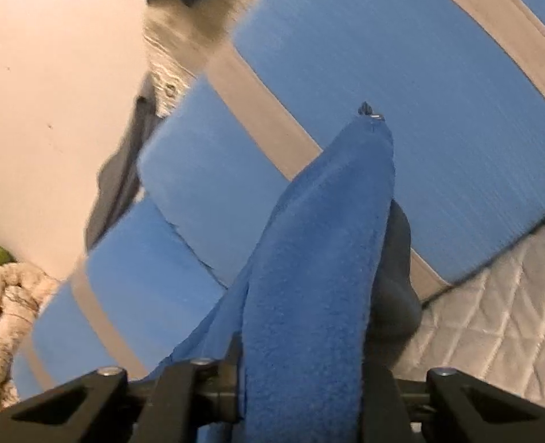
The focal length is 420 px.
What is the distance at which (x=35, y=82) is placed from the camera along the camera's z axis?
2.385 feet

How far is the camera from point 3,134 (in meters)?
0.801

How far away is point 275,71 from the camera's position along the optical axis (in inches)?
14.11

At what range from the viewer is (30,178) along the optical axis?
854 millimetres

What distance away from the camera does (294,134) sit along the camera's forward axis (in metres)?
0.366

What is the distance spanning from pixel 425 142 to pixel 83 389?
0.310 meters

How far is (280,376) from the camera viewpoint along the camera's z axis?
8.8 cm

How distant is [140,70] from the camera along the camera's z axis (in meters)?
0.694

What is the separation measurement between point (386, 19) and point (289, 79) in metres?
0.099

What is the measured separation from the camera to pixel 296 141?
1.208 ft

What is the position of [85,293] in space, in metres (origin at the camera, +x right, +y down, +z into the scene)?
(-0.257, 0.097, 0.546)

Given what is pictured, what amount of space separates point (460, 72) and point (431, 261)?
0.543 ft

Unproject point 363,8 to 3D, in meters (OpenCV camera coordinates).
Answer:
(0.072, -0.171, 0.308)

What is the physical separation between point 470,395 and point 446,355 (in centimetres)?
30.2

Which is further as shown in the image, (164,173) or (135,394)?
(164,173)

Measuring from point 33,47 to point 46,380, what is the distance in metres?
0.613

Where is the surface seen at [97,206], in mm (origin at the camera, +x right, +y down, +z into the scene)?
(-286, -27, 663)

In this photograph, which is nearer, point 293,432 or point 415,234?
point 293,432

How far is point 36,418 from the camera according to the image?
67 millimetres

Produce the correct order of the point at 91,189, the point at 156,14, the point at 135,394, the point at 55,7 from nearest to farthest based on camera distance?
1. the point at 135,394
2. the point at 156,14
3. the point at 55,7
4. the point at 91,189

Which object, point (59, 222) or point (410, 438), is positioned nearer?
point (410, 438)

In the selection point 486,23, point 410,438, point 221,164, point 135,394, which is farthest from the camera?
point 221,164

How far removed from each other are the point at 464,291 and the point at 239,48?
0.310 m
